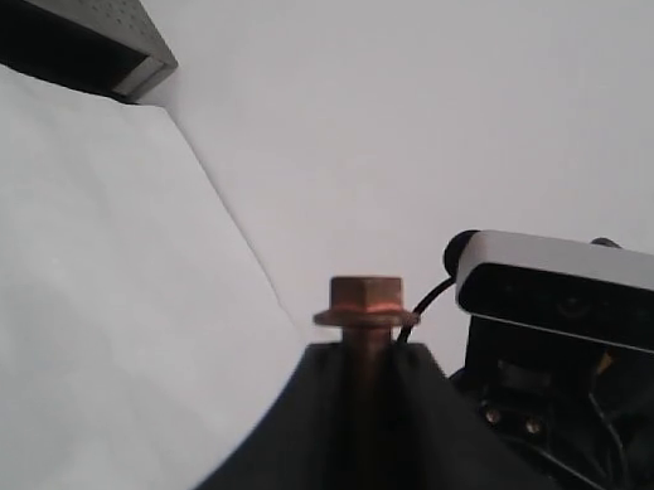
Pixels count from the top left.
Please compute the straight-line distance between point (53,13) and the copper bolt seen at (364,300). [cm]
Around 62.1 cm.
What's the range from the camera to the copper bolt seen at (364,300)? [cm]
Around 10.9 cm.
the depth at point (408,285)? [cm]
Around 75.1 cm.
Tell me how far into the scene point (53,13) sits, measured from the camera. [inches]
Around 24.2 in.
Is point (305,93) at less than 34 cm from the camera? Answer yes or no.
No.
